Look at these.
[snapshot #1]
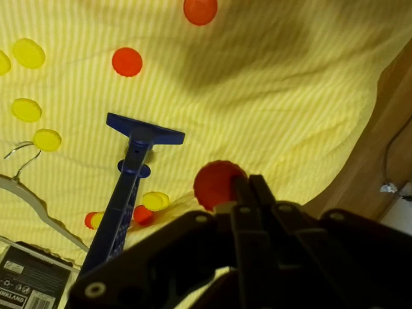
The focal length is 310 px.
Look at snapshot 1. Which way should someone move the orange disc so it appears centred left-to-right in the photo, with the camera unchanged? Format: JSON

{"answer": "right"}

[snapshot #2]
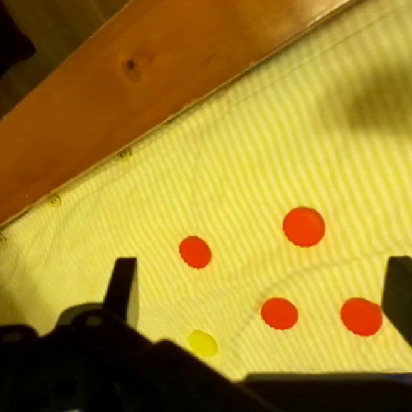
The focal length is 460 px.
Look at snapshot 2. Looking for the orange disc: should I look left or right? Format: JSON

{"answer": "right"}

